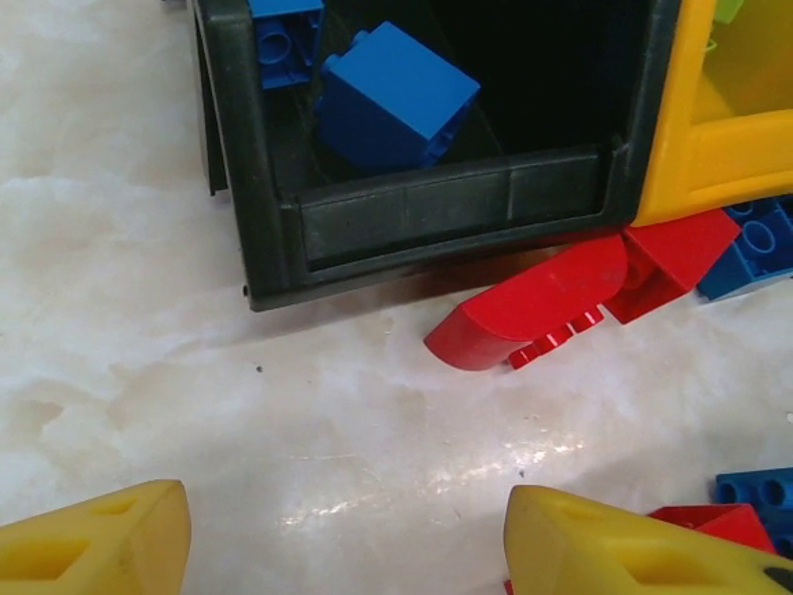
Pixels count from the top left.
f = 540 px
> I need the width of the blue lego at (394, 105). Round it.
About 2 inches, judging by the image.
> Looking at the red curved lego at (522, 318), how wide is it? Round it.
Close to 1 inch.
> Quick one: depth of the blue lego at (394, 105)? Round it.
Estimated at 6 inches.
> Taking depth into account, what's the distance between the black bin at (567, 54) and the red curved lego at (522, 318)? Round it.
About 3 inches apart.
